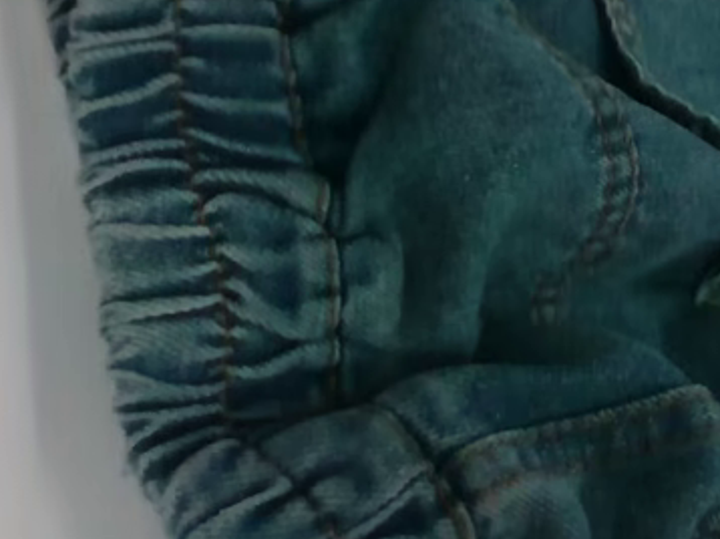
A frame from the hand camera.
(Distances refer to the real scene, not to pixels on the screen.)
Straight-line distance, the spot at pixel 95,180 to the spot at pixel 574,525: 9.6 cm.
Between the spot at pixel 648,419 and the spot at pixel 664,55, the one that comes first in depth is the spot at pixel 648,419.
Seen from the camera, the spot at pixel 714,429 lies at a depth of 22.0 cm.
The spot at pixel 509,467 sits 20.1 cm from the camera.
From the spot at pixel 664,55 to the spot at pixel 714,429 it is 8.3 cm.
